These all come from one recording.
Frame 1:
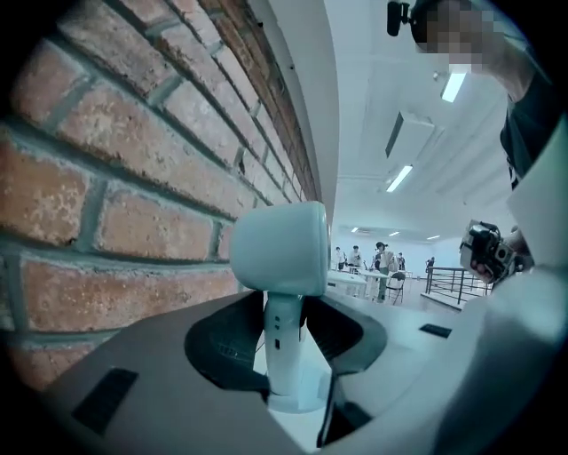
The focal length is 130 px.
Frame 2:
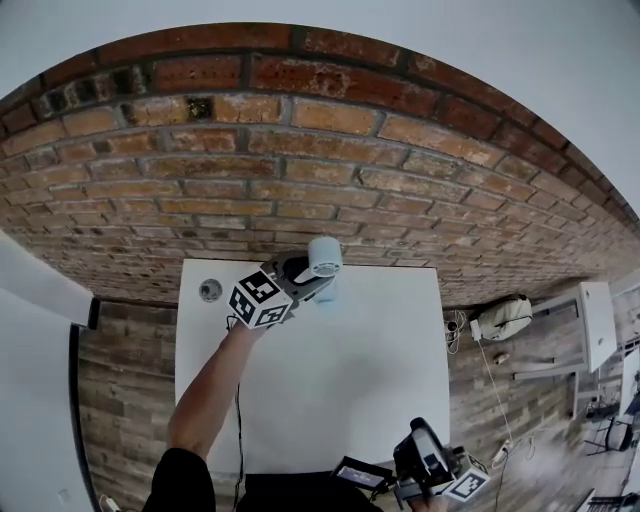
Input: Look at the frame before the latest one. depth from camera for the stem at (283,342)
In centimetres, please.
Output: 8 centimeters
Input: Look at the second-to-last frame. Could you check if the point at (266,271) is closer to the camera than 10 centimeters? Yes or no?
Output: Yes
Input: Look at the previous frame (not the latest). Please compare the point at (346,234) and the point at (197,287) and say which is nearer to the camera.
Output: The point at (197,287)
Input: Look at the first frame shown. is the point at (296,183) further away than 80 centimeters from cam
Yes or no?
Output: No
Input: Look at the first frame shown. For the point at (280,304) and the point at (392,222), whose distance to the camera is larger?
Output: The point at (392,222)
